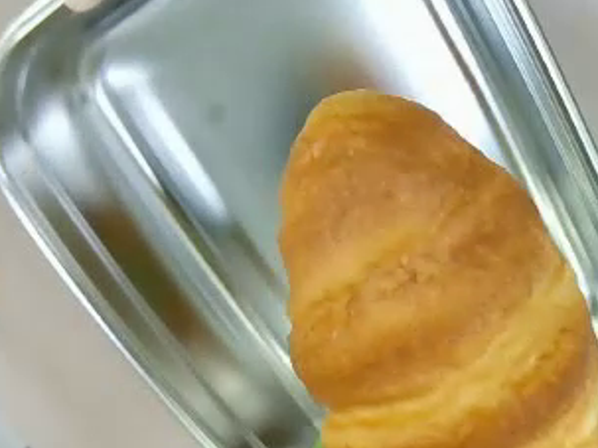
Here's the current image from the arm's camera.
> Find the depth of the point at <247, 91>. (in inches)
8.2 inches
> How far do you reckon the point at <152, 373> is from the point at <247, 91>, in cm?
8.5 centimetres
